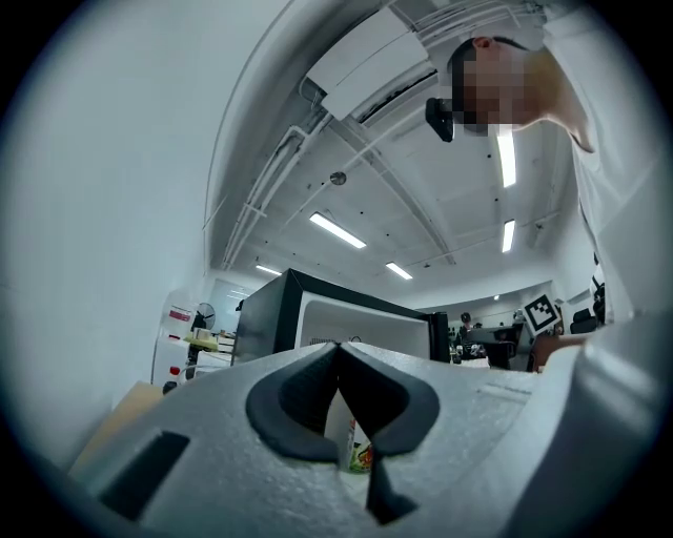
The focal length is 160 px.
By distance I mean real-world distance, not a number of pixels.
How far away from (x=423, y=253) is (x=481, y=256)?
6.732 ft

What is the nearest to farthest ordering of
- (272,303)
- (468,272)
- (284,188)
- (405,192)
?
(272,303) → (405,192) → (284,188) → (468,272)

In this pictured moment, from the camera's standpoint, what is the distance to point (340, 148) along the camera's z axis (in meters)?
2.062

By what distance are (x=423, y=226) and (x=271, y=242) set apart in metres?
4.182

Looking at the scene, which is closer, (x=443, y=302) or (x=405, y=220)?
(x=405, y=220)

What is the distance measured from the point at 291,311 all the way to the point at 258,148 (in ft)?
9.283

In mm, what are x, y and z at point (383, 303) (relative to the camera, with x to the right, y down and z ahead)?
(84, 68, 279)

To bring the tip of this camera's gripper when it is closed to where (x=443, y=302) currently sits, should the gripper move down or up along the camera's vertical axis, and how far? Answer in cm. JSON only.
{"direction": "down", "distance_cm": 111.3}

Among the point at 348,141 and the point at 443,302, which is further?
the point at 443,302

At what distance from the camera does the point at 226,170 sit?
1385 millimetres

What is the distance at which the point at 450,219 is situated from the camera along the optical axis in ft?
9.712

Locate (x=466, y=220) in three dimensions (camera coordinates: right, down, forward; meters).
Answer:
(2.860, -1.024, 2.879)

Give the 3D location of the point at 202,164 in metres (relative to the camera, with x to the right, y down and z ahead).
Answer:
(-0.877, -0.664, 0.739)

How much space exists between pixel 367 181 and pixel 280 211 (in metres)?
2.066

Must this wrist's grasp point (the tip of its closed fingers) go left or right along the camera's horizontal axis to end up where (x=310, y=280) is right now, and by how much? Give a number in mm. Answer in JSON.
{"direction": "left", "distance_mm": 40}

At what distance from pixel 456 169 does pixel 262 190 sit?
9.754 ft

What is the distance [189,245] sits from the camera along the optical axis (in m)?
1.285

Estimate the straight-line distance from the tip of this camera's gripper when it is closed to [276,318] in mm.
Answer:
87

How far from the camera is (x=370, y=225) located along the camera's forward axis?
3642mm

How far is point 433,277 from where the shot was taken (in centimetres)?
493.3

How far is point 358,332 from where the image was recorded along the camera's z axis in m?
0.495

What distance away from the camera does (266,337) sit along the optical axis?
165 millimetres

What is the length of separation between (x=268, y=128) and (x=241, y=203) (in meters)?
1.897

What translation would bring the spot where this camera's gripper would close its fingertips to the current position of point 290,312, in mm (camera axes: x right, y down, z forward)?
(-58, -3, 53)

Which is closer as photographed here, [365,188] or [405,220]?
[365,188]

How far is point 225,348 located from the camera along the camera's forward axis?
2175 mm

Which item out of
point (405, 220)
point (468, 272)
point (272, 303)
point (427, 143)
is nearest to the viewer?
point (272, 303)
